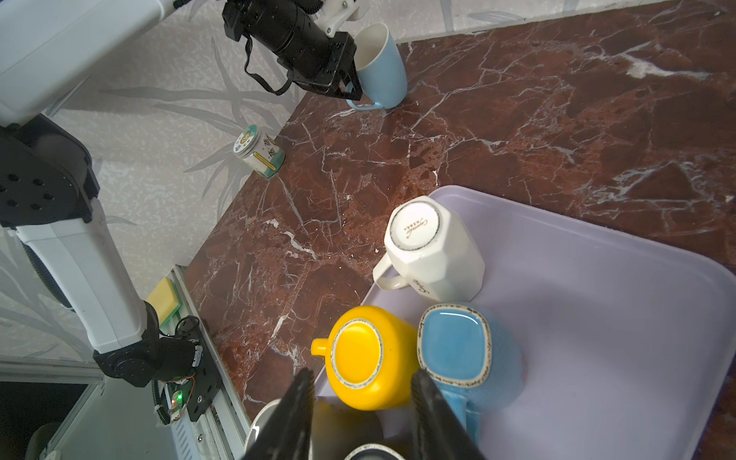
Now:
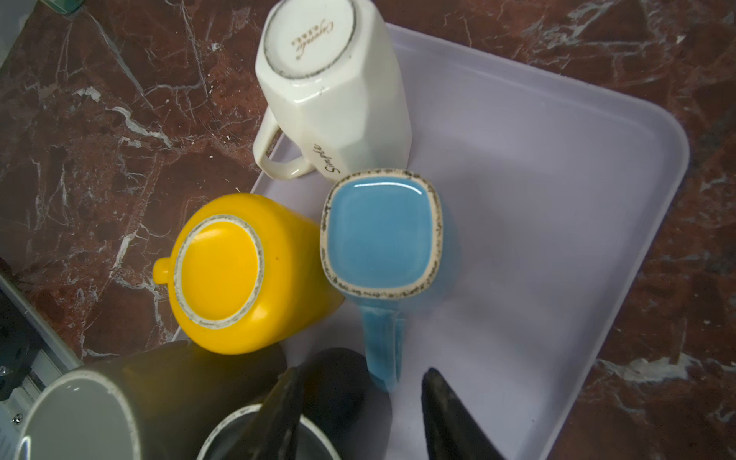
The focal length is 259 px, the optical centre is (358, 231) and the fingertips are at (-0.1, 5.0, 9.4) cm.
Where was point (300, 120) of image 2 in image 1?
[407, 269]
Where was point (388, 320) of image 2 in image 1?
[460, 403]
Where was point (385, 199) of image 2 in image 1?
[456, 323]
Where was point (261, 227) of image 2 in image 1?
[382, 329]
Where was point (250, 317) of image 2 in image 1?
[373, 386]
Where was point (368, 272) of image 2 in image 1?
[446, 367]
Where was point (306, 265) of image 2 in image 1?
[407, 356]
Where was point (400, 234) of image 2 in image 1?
[465, 346]
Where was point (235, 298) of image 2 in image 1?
[365, 371]
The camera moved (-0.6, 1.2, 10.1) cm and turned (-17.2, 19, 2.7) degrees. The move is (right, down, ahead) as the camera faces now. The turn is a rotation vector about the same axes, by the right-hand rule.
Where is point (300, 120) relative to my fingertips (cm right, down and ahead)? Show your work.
Match in image 1: (407, 269)
Lens distortion: small, but non-square pixels can throw off triangulation
Depth by eye ≈ 12.8 cm
Right of the camera ≈ -2.8 cm
Down from the camera ≈ -5.1 cm
From the fingertips = (right, down, depth) - fingertips = (-2.8, -5.1, 12.8) - (-0.1, 5.0, 9.4) = (-2.7, -10.1, 3.4) cm
Between the fingers? no
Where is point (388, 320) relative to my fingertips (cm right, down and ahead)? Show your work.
Match in image 1: (460, 403)
Lens distortion: small, but non-square pixels can throw off triangulation
Depth by eye ≈ 11.5 cm
Right of the camera ≈ 1.4 cm
Down from the camera ≈ 3.7 cm
From the fingertips = (right, down, depth) - fingertips = (1.4, 3.7, 11.5) - (-0.1, 5.0, 9.4) = (1.5, -1.3, 2.1) cm
Between the fingers? no
